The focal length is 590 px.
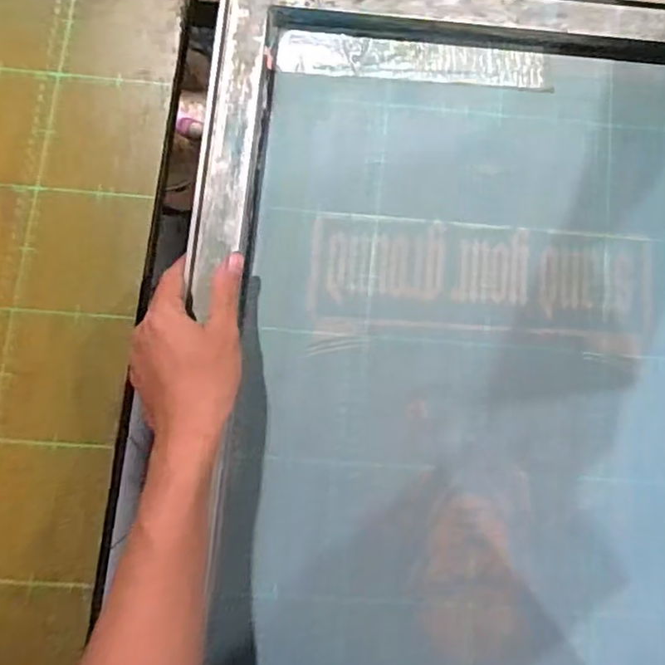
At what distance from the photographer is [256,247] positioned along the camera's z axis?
20.28 inches

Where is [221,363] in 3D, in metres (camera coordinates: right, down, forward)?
(-0.073, 0.015, 0.454)

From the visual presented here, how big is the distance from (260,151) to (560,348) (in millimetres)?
308

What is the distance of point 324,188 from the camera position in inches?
19.80

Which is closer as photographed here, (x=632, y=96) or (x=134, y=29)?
(x=632, y=96)

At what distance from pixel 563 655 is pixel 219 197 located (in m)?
0.46

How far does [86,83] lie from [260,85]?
0.16 m

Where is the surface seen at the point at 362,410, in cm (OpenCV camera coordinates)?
(3.0, 5.8, 50.4)

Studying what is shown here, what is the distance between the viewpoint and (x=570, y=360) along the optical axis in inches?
18.82

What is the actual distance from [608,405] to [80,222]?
472 millimetres

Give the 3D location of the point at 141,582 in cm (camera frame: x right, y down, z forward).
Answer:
(-10.8, 14.3, 42.1)

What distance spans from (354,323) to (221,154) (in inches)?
7.03

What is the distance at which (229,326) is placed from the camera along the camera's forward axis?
470mm

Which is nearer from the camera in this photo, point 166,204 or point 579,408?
point 579,408

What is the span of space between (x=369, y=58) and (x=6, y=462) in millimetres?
440

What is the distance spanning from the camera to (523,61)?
47.5 cm

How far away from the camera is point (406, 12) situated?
0.46 metres

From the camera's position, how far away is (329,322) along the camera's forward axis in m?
0.51

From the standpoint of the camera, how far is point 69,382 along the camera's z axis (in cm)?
53.9

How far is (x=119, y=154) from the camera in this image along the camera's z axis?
20.88 inches
